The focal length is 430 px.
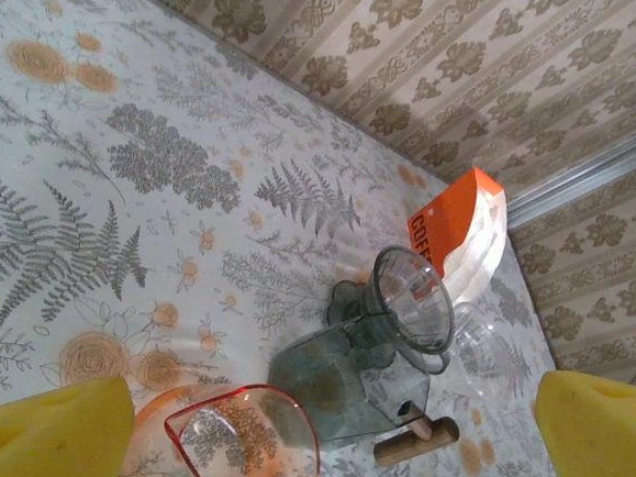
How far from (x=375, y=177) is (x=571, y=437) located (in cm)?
54.8

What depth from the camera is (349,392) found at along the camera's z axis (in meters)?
0.283

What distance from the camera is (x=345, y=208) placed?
1.731 feet

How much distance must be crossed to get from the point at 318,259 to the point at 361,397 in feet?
0.638

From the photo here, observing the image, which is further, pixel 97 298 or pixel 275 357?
pixel 275 357

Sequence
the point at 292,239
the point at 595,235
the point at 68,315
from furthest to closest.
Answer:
the point at 595,235 → the point at 292,239 → the point at 68,315

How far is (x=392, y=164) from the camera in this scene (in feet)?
2.196

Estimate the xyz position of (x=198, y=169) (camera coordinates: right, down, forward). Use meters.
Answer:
(-0.110, -0.063, 0.395)

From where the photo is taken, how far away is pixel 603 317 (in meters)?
0.764

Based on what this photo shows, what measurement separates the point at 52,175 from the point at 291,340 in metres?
0.226

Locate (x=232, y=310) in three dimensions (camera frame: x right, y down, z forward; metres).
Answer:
(-0.070, 0.059, 0.352)

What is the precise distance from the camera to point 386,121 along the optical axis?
0.692m

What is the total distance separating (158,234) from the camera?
337mm

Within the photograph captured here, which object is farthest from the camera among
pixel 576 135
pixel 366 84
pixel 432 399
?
pixel 576 135

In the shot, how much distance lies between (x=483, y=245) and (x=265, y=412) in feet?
1.130

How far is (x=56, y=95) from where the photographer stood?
331 millimetres

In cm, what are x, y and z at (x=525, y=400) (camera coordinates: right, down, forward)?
(30.5, 23.8, 61.9)

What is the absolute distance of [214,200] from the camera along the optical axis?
392mm

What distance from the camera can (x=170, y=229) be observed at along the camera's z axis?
1.138ft

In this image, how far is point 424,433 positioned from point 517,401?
1.165 ft

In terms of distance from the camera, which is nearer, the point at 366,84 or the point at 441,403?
the point at 441,403

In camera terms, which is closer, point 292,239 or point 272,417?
point 272,417

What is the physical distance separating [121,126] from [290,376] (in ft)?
0.811
